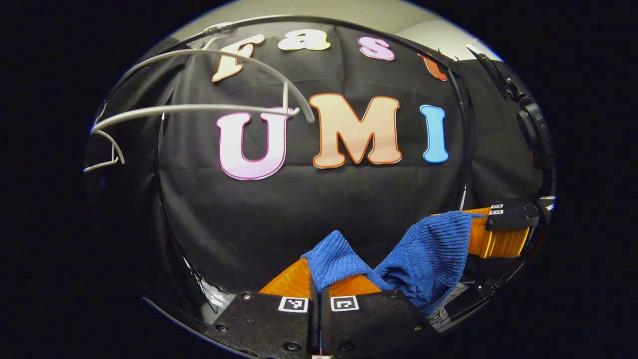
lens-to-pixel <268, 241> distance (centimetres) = 55
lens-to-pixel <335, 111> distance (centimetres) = 51
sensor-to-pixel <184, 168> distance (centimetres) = 49
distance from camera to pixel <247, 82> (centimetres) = 49
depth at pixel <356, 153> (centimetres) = 53
